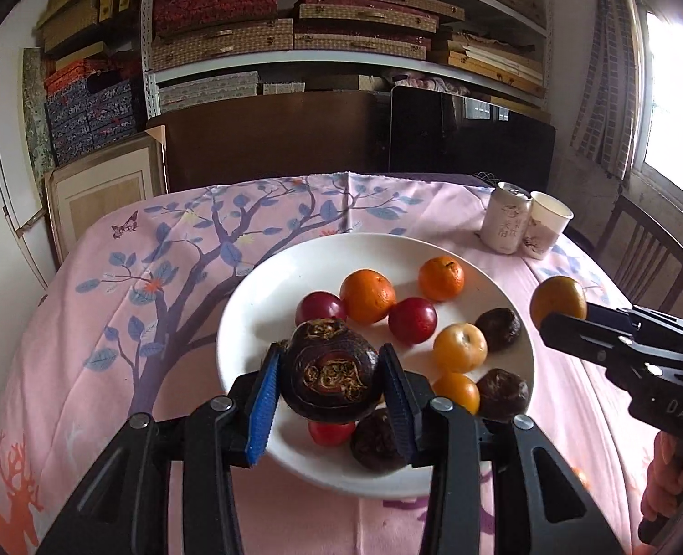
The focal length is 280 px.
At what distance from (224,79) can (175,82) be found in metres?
0.202

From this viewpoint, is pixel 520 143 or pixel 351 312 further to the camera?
pixel 520 143

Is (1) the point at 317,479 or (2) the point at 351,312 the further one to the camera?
(2) the point at 351,312

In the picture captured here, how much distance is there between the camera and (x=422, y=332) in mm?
209

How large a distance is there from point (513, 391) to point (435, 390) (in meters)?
0.058

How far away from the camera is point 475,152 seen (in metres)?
1.033

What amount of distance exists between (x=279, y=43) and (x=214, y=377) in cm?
106.1

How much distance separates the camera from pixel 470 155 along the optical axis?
1.037 meters

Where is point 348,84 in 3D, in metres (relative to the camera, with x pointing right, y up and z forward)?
(0.035, 0.770, 0.931)

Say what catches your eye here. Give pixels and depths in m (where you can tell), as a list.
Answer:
- paper cup [545, 231]: 0.316 m
- drink can [505, 219]: 0.325 m
- wide white plate [252, 310]: 0.229 m
- large orange [557, 301]: 0.116 m
- wooden chair [644, 260]
- dark brown fruit [330, 379]: 0.101 m

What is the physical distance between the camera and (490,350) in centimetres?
21.3

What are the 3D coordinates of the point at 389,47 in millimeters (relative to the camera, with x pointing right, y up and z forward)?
(196, 892, 806)

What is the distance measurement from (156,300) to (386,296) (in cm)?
23.6

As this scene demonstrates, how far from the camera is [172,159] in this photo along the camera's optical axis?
0.855 meters

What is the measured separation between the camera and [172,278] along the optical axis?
0.281 metres

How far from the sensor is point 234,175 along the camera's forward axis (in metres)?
0.964

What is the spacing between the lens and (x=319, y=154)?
1.001m

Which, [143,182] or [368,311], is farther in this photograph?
[143,182]
